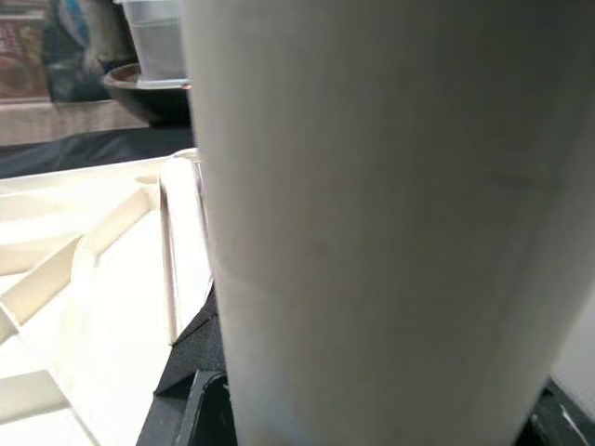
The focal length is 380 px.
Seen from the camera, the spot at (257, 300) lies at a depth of 6.0 cm.
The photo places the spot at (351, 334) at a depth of 5.6 cm.
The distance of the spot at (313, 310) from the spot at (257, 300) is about 1.0 cm.
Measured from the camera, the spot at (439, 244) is 5.0 cm away.
